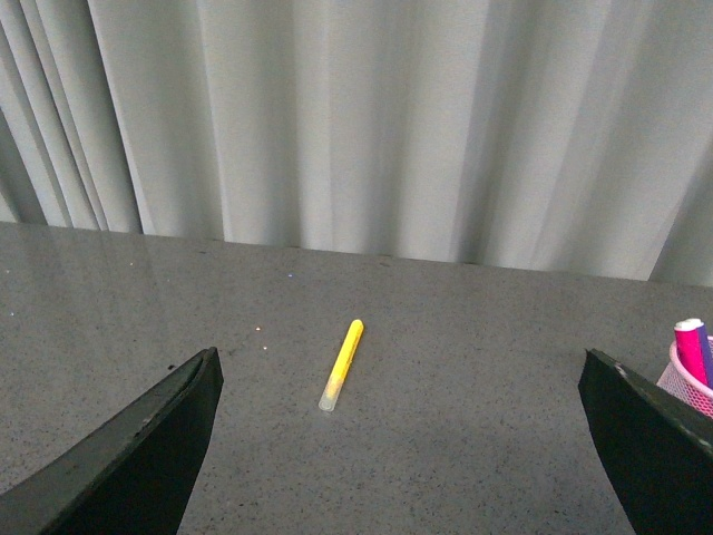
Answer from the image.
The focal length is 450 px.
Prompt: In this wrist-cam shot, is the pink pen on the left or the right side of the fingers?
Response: right

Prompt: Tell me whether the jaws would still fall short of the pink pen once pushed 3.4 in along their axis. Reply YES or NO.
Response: YES.

